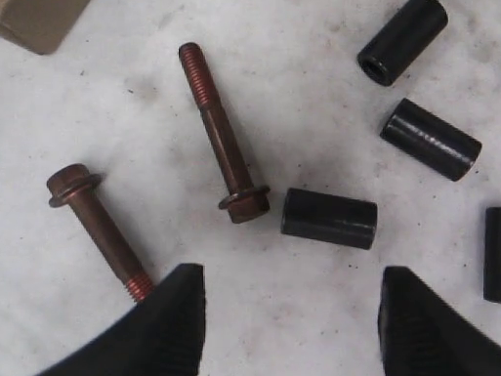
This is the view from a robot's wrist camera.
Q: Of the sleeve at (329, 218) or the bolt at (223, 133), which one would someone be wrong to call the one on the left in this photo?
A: the sleeve
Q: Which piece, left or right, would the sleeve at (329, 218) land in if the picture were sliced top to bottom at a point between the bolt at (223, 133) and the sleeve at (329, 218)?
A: right
